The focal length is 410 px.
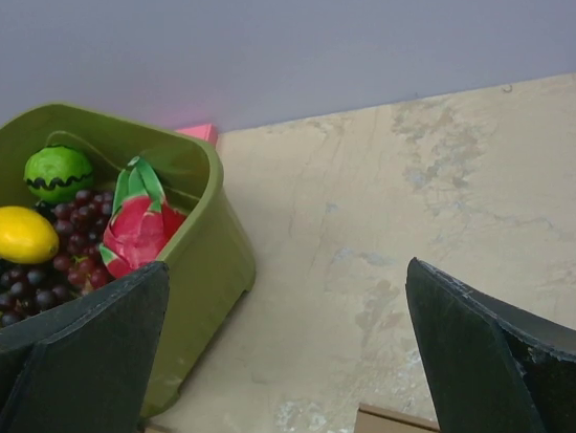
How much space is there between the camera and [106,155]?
566mm

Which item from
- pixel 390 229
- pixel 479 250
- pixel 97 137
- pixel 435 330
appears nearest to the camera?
pixel 435 330

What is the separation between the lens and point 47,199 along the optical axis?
1.754 feet

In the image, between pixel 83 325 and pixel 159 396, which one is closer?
pixel 83 325

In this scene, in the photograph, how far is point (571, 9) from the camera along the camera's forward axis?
0.47 m

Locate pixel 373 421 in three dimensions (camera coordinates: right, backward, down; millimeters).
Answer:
(64, -306, 154)

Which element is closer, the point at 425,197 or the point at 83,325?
the point at 83,325

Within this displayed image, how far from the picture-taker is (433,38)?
1.698ft

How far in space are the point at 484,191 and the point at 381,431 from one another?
11.67 inches

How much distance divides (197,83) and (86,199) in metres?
0.23

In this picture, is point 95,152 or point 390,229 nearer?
point 390,229

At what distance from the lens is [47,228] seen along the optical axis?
0.49 metres

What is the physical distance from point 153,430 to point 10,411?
39.4cm

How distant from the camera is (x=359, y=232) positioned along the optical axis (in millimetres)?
483

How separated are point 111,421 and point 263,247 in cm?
40.6

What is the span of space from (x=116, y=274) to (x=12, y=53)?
1.320 feet

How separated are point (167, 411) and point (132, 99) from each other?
1.482ft

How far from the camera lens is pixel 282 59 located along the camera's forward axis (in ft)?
1.83

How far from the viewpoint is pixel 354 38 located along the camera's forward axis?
1.727 ft

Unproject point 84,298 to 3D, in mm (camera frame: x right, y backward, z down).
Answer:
(-52, -104, 21)

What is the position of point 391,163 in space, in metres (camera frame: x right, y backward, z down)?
(0.133, -0.533, -0.069)

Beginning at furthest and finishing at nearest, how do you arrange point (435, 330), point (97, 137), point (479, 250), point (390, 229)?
point (97, 137) → point (390, 229) → point (479, 250) → point (435, 330)

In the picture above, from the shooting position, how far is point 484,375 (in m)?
0.09
